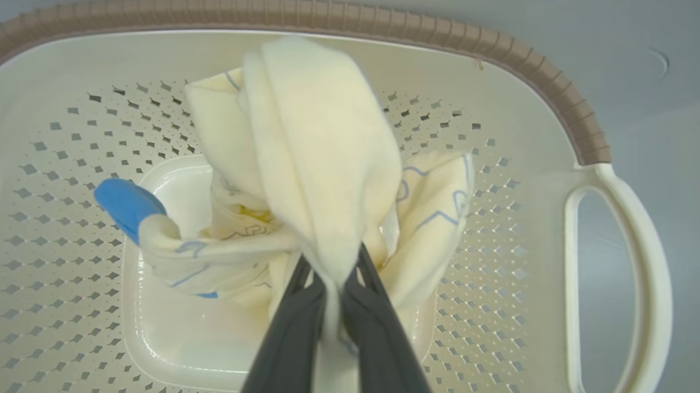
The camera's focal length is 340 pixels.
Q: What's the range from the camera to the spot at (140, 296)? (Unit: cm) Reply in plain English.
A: From the viewpoint of this photo, the spot at (140, 296) is 26.7 cm away.
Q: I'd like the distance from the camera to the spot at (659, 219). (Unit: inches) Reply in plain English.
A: The spot at (659, 219) appears at a camera distance of 14.3 in.
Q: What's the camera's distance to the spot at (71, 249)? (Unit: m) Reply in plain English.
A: The spot at (71, 249) appears at a camera distance of 0.220 m.
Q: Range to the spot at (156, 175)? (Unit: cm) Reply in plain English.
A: Measured from the camera, the spot at (156, 175) is 27.0 cm away.
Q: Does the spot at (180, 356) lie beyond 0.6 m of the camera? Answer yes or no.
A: no
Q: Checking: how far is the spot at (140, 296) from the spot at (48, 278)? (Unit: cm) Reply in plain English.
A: The straight-line distance between the spot at (140, 296) and the spot at (48, 278) is 7.4 cm.
